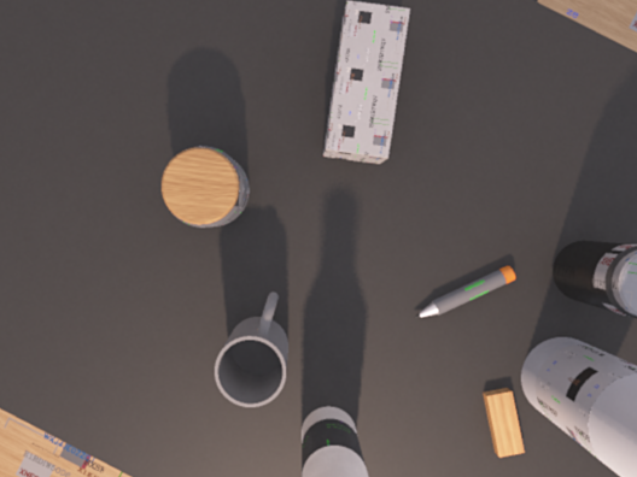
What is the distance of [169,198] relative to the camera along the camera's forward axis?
0.568m

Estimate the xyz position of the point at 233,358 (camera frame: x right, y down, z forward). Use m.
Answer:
(-0.093, 0.131, 0.665)

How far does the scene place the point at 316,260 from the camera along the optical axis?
669 mm

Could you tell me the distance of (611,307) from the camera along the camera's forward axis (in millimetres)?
571

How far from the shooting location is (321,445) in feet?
1.860

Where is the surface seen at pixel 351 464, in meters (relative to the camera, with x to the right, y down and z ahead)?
(0.028, 0.195, 0.531)

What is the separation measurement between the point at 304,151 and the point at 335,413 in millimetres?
284

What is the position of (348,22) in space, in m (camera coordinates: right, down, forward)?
(0.028, -0.209, 0.594)

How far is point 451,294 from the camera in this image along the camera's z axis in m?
0.661

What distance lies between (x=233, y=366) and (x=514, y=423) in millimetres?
305

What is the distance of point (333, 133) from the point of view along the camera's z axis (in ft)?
1.960

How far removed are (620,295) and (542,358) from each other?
134mm

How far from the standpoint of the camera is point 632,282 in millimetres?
539

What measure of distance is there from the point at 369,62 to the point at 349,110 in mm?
50

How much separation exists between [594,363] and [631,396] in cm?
8.5

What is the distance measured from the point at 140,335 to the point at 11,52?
0.341 meters

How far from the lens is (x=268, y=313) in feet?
1.884

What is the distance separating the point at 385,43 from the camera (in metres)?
0.596
